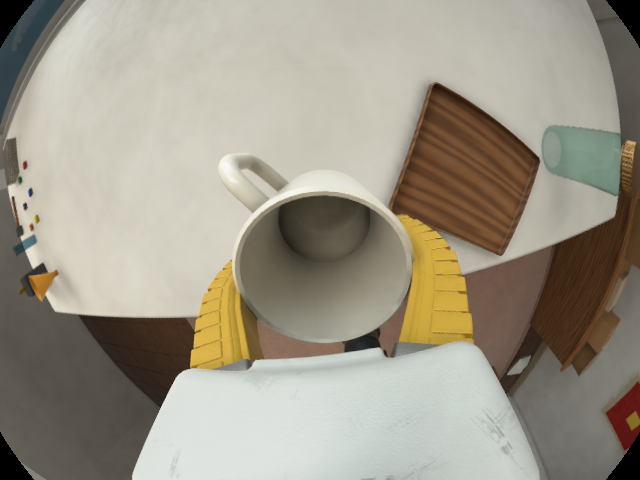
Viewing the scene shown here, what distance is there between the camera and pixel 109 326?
1.791 m

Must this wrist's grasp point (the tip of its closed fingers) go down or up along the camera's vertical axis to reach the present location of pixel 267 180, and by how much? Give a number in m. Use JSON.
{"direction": "up", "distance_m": 0.047}

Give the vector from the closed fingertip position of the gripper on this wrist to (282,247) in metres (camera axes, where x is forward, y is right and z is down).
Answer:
(0.017, -0.037, 0.002)

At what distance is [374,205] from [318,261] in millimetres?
120

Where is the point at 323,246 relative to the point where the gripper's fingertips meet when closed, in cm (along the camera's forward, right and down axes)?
(2.8, -0.3, 0.1)

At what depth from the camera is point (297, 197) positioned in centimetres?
9.0

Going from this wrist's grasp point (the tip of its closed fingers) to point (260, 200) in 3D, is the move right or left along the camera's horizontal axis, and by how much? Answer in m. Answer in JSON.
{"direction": "left", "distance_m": 0.034}

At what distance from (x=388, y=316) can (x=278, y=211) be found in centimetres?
12.0

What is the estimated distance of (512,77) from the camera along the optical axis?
0.226 m

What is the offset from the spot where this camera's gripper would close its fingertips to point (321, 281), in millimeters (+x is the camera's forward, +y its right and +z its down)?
(7, -5, 28)

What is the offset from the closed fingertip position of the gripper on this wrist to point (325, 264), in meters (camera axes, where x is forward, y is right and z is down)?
(0.031, -0.001, 0.017)

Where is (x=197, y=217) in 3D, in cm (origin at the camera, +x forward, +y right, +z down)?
(35.3, -21.5, -3.9)

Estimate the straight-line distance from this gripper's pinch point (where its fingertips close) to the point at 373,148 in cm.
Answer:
20.8

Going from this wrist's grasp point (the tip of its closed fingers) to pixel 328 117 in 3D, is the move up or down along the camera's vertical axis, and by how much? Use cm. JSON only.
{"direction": "up", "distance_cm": 18.0}

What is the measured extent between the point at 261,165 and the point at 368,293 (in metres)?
0.112

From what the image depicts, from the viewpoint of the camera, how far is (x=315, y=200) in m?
0.180

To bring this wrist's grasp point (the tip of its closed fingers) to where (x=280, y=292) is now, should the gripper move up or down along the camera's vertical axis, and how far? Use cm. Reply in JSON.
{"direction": "down", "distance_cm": 3.0}

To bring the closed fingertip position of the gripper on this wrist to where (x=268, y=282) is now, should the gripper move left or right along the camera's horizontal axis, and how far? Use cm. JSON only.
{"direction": "left", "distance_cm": 3.9}

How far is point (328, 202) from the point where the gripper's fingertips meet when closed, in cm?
3.7

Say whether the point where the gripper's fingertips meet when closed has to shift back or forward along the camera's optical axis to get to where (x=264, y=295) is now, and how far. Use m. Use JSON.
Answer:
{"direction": "back", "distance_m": 0.040}
